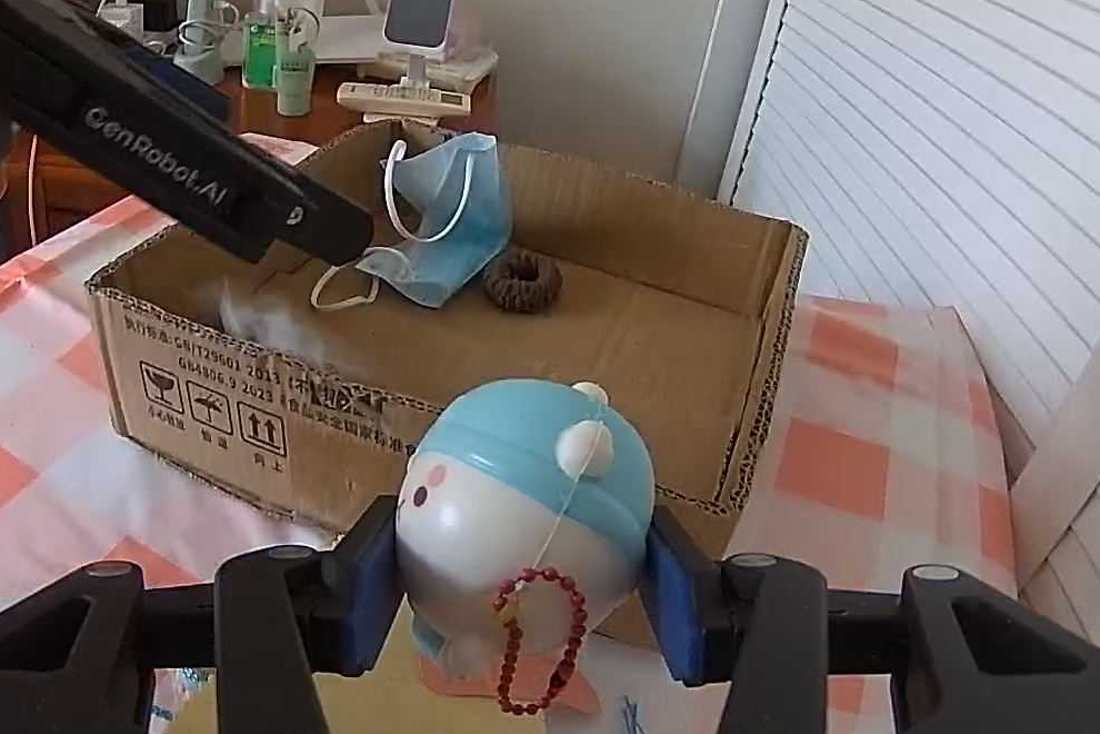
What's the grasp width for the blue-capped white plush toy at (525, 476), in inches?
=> It measures about 1.6in.
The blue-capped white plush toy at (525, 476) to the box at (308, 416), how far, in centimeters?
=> It comes to 16.5cm.
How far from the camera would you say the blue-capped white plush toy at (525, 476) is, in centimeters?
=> 12.2cm or so.
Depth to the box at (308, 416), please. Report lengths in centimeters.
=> Close to 26.9cm.
